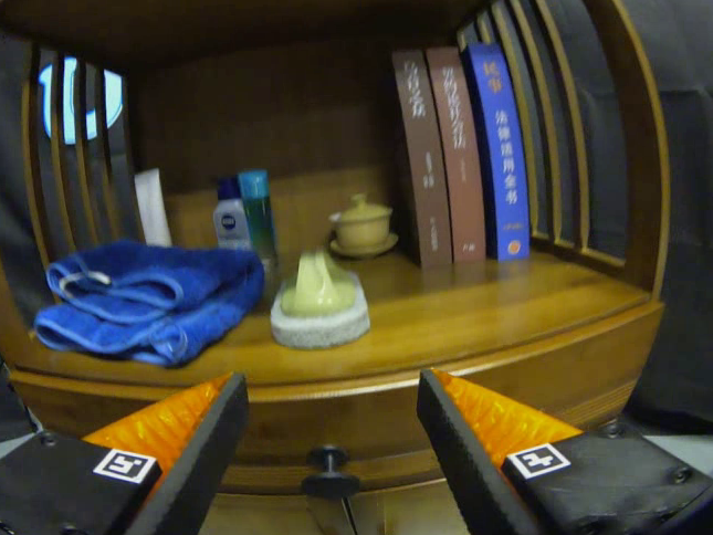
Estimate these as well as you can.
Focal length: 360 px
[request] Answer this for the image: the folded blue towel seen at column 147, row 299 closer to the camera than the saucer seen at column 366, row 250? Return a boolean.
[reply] True
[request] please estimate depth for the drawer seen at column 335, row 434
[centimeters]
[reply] About 20.0 cm
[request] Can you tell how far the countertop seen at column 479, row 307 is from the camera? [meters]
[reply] About 0.274 m
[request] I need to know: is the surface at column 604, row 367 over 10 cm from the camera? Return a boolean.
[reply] True
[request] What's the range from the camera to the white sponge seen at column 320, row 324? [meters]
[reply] About 0.241 m
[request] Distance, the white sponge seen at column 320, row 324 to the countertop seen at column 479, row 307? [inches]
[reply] About 4.9 in
